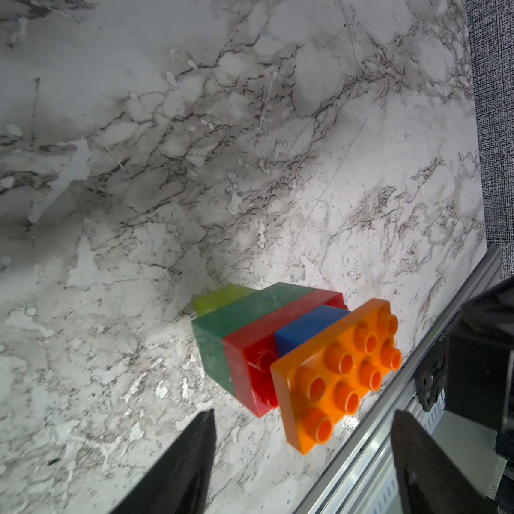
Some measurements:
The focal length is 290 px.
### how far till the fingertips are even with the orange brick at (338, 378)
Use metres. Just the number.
0.017

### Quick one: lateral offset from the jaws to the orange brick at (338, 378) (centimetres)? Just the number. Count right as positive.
+1.5

